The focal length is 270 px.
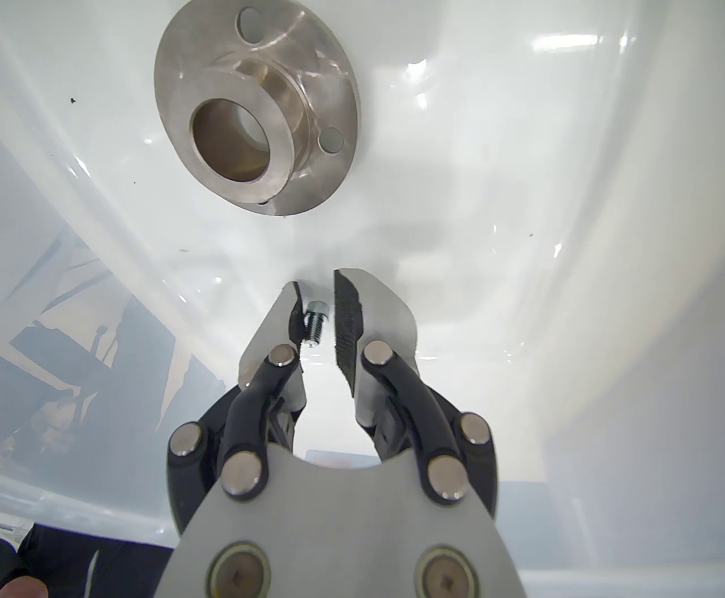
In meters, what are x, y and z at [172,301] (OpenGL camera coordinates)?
(-0.096, -0.006, -0.149)

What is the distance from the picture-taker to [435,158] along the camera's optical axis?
0.263 feet

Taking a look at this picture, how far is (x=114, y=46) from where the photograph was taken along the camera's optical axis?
0.220 feet

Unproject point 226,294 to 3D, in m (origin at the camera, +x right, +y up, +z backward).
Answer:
(-0.062, -0.002, -0.140)

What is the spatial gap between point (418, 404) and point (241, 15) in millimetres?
102

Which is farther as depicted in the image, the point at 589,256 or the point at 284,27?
the point at 589,256

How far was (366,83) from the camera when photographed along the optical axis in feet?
0.225

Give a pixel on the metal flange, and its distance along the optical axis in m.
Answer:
(254, 107), 0.056 m

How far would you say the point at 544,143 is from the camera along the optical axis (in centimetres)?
7.3

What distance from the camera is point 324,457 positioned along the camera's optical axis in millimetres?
136

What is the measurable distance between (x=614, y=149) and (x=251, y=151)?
0.352ft

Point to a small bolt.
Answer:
(313, 327)

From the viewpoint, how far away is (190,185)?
0.317 ft

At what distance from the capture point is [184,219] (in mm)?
108

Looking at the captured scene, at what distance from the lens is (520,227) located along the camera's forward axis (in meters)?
0.093

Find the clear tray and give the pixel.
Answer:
(510, 169)

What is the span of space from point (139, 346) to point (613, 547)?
0.224m

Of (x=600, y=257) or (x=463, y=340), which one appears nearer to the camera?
(x=600, y=257)

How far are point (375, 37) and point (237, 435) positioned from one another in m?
0.101
